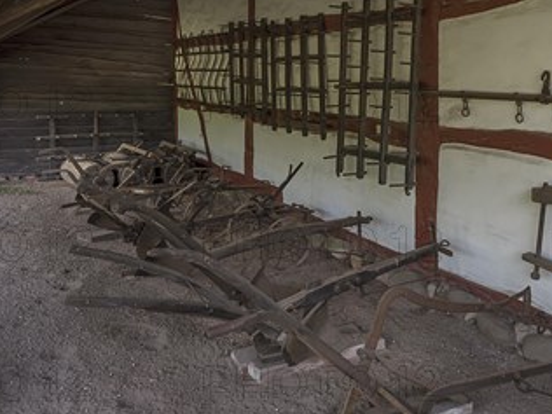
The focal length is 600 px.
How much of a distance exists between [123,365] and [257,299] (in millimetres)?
1147

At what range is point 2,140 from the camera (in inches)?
344

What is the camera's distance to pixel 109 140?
9238 millimetres

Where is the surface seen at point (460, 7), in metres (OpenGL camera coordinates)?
(1.15, 1.25, -3.53)

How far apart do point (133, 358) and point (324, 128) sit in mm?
2437

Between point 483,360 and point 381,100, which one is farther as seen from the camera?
point 381,100

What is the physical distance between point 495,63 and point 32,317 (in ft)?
10.6

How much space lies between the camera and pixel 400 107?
4190 millimetres

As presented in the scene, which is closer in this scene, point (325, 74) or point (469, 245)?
point (469, 245)

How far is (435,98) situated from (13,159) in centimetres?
676

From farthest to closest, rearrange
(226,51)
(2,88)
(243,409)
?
1. (2,88)
2. (226,51)
3. (243,409)

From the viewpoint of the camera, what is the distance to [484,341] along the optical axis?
3349 millimetres

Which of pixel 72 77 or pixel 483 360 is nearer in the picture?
pixel 483 360

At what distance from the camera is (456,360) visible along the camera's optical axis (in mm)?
3176

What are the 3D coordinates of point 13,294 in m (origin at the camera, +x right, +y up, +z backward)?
(-1.74, -0.57, -4.45)

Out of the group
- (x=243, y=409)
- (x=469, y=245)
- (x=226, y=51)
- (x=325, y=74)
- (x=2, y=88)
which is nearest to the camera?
(x=243, y=409)

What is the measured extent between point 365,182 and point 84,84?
569 cm

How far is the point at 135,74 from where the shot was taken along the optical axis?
9.20 m

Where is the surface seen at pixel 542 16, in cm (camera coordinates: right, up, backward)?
(143, 103, -298)

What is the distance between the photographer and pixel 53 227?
6215 millimetres

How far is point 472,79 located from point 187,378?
2.33 m

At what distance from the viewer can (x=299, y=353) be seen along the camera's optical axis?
10.2ft

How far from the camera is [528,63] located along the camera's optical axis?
3.09 m
